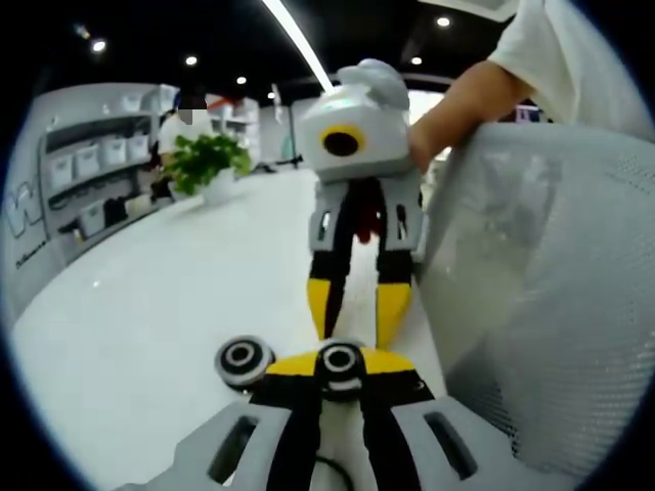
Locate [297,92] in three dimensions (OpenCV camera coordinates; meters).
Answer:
(-0.906, -3.783, 4.139)

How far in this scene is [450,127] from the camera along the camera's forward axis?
198 millimetres

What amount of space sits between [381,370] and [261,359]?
7.9cm

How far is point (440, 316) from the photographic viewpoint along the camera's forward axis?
0.598ft

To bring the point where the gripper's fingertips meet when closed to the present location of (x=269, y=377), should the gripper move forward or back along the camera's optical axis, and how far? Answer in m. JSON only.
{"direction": "back", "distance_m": 0.035}

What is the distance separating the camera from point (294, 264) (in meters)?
0.272

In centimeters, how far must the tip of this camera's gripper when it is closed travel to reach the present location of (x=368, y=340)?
4.7

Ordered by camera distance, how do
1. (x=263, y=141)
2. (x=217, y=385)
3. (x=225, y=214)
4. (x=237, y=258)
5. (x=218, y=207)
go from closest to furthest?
(x=217, y=385) → (x=237, y=258) → (x=225, y=214) → (x=218, y=207) → (x=263, y=141)

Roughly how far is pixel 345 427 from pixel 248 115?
15.421ft

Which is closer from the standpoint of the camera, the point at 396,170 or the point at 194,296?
the point at 396,170

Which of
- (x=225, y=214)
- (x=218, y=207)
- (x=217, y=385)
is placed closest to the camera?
(x=217, y=385)

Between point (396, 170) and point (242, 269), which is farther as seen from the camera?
point (242, 269)

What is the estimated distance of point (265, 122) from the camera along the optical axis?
4218 millimetres

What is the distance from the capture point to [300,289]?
0.222 m

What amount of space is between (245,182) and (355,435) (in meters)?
1.480

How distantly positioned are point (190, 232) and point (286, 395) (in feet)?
1.674

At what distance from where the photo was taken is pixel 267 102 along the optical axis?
13.179 ft

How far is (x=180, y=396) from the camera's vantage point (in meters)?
0.101

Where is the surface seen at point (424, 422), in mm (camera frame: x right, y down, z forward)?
(28, 53, 48)

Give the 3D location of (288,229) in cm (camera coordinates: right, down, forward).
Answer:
(-8.6, -4.0, 39.1)

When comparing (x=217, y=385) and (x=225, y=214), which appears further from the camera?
(x=225, y=214)

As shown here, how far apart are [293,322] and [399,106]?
18.8 cm

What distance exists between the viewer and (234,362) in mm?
116

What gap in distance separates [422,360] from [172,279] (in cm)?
32.3

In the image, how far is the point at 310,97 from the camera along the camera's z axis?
4216 mm

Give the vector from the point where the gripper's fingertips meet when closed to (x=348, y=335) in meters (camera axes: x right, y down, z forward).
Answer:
(0.007, 0.007, 0.047)

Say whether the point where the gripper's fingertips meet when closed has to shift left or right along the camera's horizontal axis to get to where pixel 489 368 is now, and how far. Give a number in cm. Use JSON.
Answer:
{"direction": "right", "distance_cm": 10.5}
